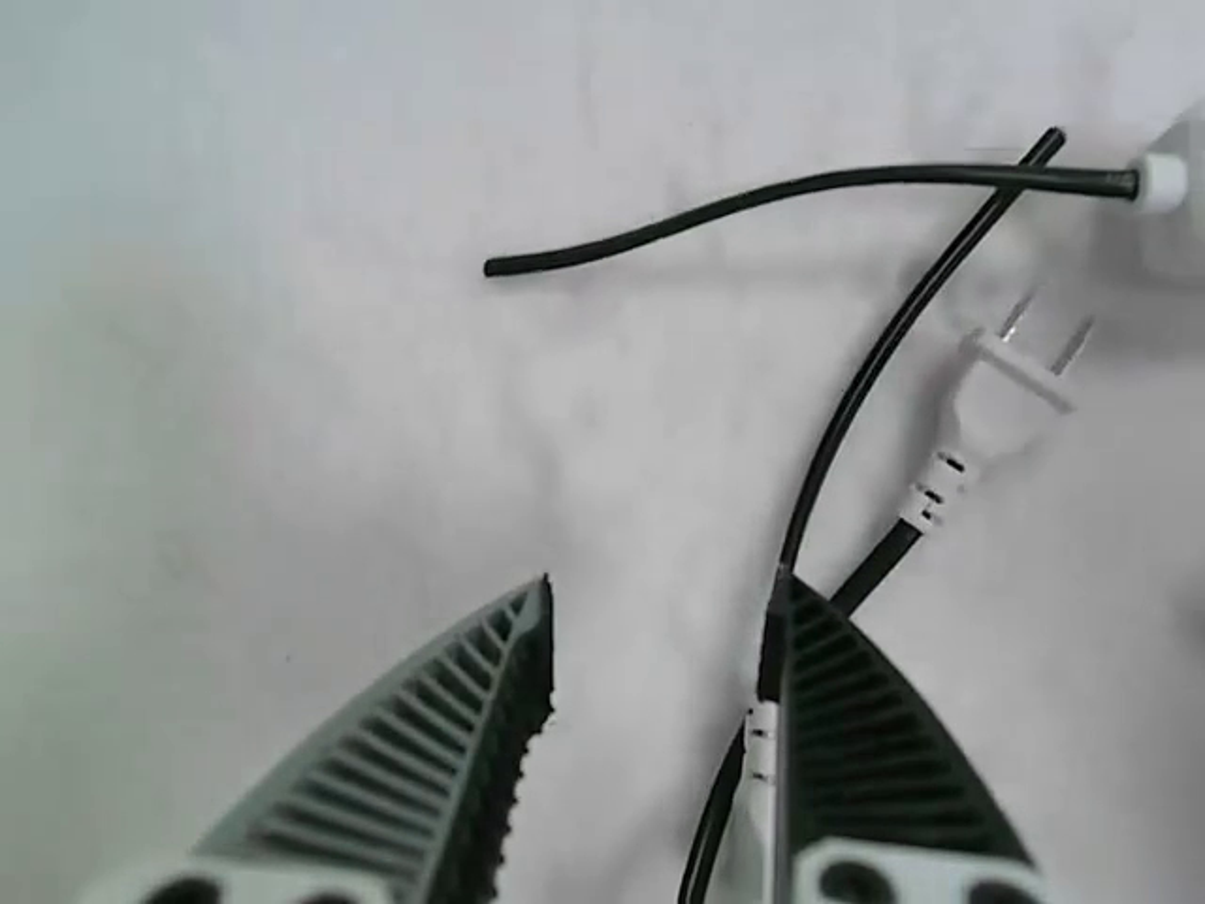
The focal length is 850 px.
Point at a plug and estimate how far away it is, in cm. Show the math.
Location: (1006, 400)
Edge pixels: (945, 401), (1043, 438)
Span in the image = sqrt((1043 - 945)^2 + (438 - 401)^2) = 105 px
Actual span ≈ 2.0 cm
Depth = focal length * actual span / span in the image = 850 * 2.0 / 105 = 16.2 cm
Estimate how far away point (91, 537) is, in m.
0.200
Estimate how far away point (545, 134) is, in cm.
19.6
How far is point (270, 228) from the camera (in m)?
0.204
